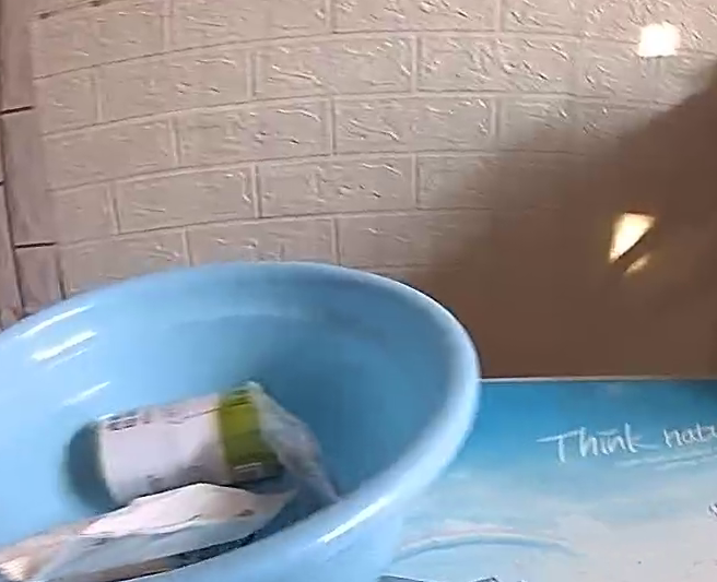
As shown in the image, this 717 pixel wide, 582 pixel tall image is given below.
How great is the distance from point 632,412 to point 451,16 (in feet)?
1.81

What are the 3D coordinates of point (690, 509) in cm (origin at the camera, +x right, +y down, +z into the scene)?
(16.6, 10.8, 29.6)

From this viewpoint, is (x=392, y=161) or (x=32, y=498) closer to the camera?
(x=32, y=498)

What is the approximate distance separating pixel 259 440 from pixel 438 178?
1.882ft

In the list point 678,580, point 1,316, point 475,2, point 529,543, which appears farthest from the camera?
point 1,316

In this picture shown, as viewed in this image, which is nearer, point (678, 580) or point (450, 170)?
point (678, 580)

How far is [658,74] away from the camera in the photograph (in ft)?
2.50

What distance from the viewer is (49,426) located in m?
0.33

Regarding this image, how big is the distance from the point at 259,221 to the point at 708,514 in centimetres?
67.9

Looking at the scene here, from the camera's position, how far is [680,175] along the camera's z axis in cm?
81.1

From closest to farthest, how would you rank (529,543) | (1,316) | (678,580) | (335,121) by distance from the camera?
(678,580)
(529,543)
(335,121)
(1,316)

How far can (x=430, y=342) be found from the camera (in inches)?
11.24

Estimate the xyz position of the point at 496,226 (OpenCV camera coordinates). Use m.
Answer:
(0.175, -0.085, 0.855)

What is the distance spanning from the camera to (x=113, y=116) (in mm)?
811

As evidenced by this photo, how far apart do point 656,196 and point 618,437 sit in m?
0.56

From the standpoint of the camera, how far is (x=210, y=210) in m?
0.86

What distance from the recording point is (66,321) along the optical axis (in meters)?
0.34

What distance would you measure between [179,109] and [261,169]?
134 millimetres

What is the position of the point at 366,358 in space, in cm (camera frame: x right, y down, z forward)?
(0.4, 3.3, 32.9)

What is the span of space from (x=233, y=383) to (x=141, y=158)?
1.837 feet

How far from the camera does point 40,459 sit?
0.32m

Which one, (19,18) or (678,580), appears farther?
(19,18)

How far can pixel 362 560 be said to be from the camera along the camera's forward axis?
0.21m
